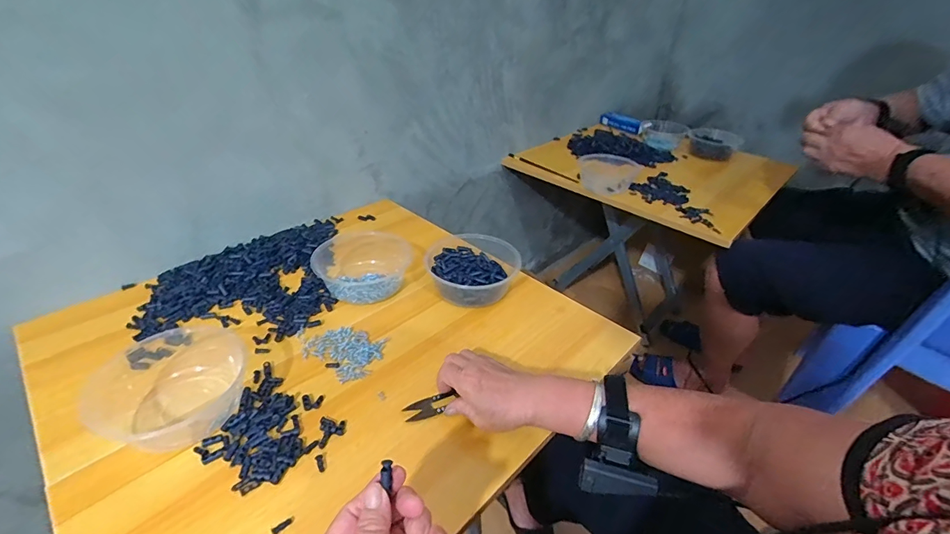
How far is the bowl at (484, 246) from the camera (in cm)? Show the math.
Edge pixels: (424, 266), (521, 266)
Physical size ≈ 15.3 cm
Size in the image = 521 - 424 = 97 px
Focal length ≈ 420 px
Distance from the camera = focal length * physical size / size in the image = 420 * 15.3 / 97 = 66.2 cm
